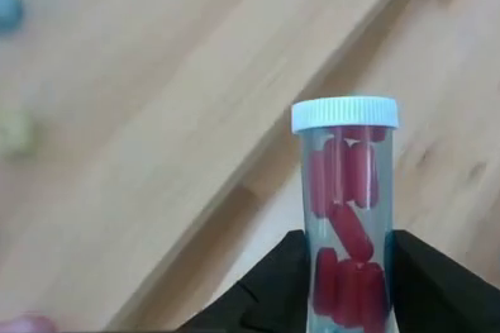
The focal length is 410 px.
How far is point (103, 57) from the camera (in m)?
0.195
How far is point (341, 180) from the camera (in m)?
0.095
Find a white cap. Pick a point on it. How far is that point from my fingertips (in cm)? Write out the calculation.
Where the fingertips would meet: at (345, 251), depth ≈ 11.0 cm
White cap: at (331, 112), depth ≈ 9.2 cm
Forward = object depth - fingertip depth = 9.2 - 11.0 = -1.8 cm
Right of the fingertips ≈ -0.5 cm
Down from the fingertips ≈ -3.4 cm
Straight-line distance = √(forward² + right² + down²) = √((-1.8)² + (-0.5)² + (-3.4)²) = 3.9 cm
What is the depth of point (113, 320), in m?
0.170
